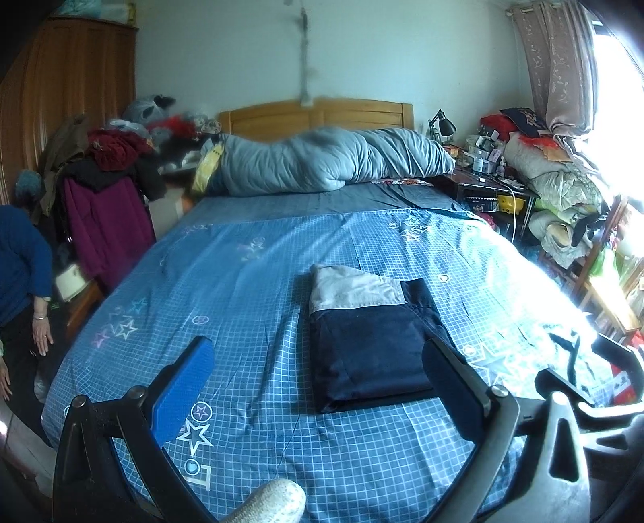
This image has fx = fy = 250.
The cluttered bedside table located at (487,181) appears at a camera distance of 1.20 meters.
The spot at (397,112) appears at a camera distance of 1.51 meters.
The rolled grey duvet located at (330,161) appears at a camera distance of 1.15 meters.
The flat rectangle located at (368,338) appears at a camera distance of 0.42 meters.
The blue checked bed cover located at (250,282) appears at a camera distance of 0.66 meters.
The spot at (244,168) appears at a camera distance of 1.24 meters.
